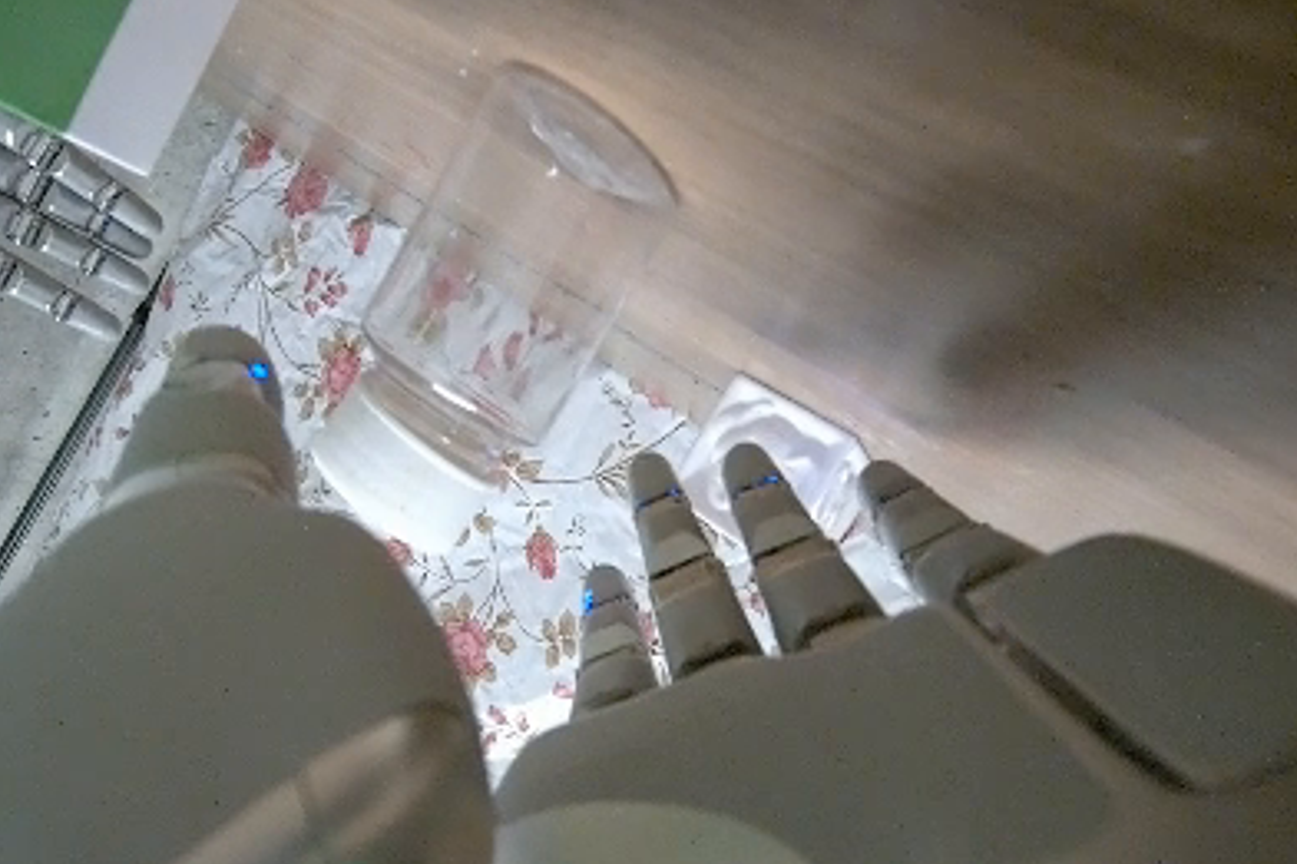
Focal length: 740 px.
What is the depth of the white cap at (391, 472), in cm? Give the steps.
Real size ≈ 3.3 cm
Endpoints: (332, 414), (455, 534)
Size in pixels = √((455 − 332)² + (534 − 414)²) = 172 px
Depth = focal length × real size ÷ size in pixels = 740 × 3.3 ÷ 172 = 14.2 cm
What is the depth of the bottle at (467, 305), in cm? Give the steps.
Real size ≈ 4.4 cm
Endpoints: (394, 264), (585, 371)
Size in pixels = √((585 − 394)² + (371 − 264)²) = 219 px
Depth = focal length × real size ÷ size in pixels = 740 × 4.4 ÷ 219 = 14.9 cm
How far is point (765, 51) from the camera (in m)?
0.088
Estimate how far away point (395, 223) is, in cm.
80.1
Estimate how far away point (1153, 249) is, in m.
0.077
